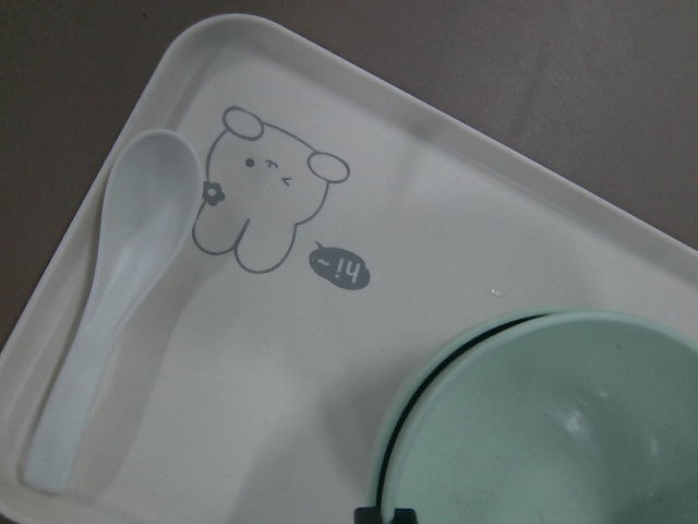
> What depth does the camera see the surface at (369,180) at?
That's 8.8 in.
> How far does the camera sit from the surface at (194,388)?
About 8.2 in.
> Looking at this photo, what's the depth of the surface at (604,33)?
Its depth is about 9.7 in.
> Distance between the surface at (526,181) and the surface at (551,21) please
~3.2 in
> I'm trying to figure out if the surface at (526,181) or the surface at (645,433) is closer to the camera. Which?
Looks like the surface at (645,433).
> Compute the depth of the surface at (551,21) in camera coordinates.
Roughly 9.5 in from the viewpoint.
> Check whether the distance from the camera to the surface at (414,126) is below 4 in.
No.
